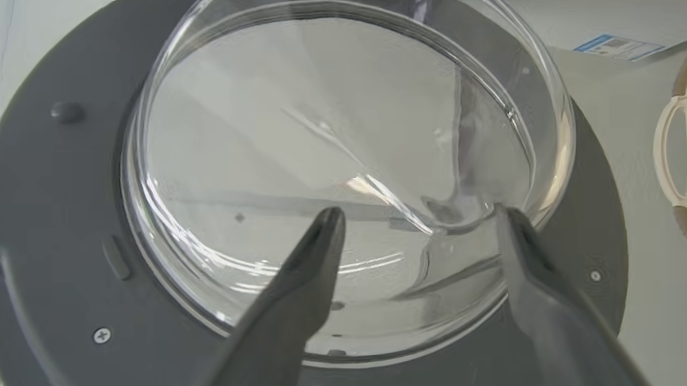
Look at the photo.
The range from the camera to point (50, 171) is 21.1 cm.
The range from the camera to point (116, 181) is 20.9 cm.
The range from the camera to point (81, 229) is 20.6 cm.
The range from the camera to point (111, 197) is 20.6 cm.
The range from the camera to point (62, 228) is 20.8 cm.
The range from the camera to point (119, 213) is 20.6 cm.
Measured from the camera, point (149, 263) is 20.4 cm away.
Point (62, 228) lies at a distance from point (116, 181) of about 3.4 cm.
